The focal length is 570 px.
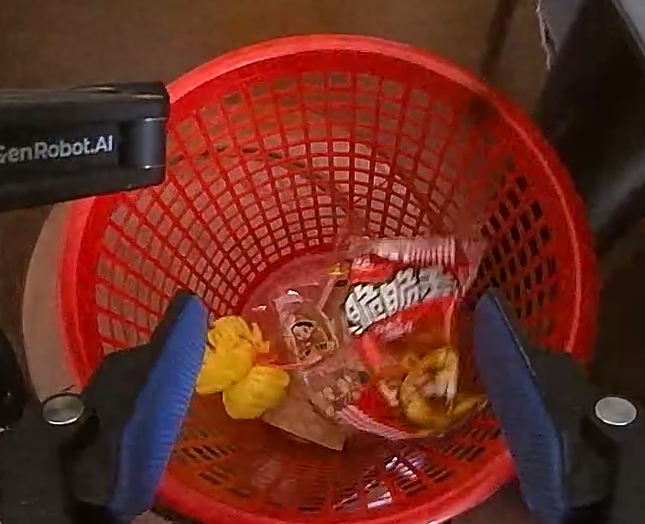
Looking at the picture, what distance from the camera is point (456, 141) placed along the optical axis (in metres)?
0.27

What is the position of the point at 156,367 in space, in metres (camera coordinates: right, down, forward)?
(-0.028, 0.019, 0.093)

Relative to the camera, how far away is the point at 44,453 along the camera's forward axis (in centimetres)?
6.9

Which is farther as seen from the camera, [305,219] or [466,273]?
[305,219]

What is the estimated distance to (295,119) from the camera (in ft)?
0.93

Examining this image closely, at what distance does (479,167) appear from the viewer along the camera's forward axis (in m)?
0.26

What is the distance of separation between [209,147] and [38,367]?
256 mm

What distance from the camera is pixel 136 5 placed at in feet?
3.36

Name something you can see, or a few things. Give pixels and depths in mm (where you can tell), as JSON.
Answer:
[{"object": "red basket", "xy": [194, 177], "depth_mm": 283}, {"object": "wrappers", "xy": [387, 342]}]

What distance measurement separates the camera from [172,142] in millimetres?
261

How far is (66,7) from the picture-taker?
103.4 cm

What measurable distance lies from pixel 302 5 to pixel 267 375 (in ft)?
2.91

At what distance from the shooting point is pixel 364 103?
27.3 centimetres

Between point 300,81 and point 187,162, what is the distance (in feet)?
0.23

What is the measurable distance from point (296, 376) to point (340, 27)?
32.72 inches

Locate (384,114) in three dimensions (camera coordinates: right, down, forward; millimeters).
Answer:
(31, -73, 275)

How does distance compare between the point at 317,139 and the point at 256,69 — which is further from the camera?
the point at 317,139

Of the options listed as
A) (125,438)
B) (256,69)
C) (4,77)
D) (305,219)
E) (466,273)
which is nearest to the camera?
(125,438)
